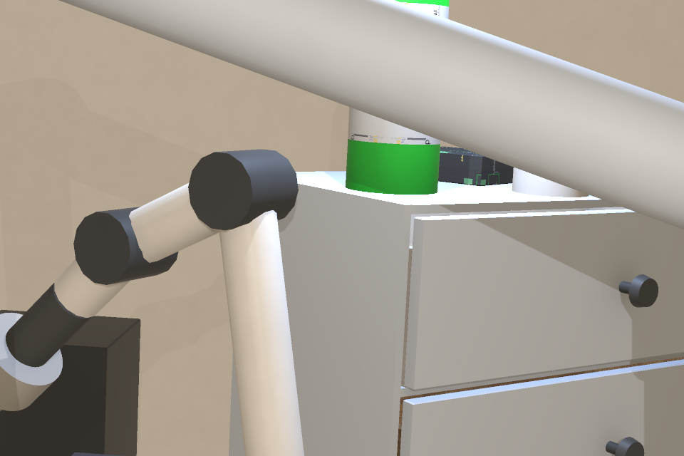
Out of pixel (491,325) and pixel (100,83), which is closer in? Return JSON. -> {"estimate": "pixel (491,325)"}
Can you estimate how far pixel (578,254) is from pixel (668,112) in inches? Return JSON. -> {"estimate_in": 15.5}
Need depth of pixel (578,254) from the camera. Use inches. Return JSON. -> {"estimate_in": 39.3}
